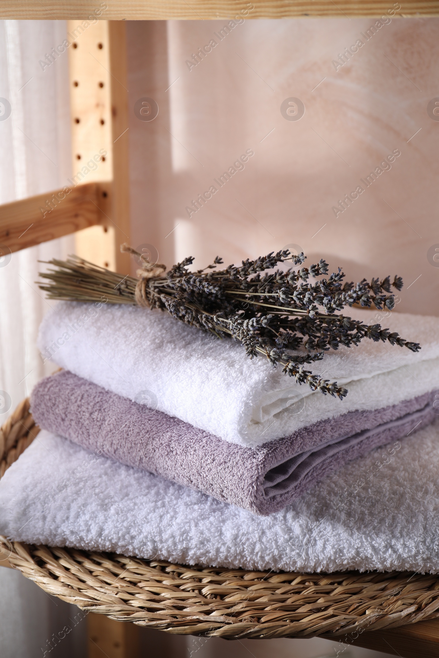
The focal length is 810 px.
Between the spot at pixel (62,525) and the twine string tied around stems at (143,274), the distance is twenty-one centimetres.
From the viewpoint of this photo, the twine string tied around stems is sixty-nine centimetres away.
The distance separating the spot at pixel (49,42) and the dried lavender bouquet at (245,305) is roughly thirty-eight centimetres.
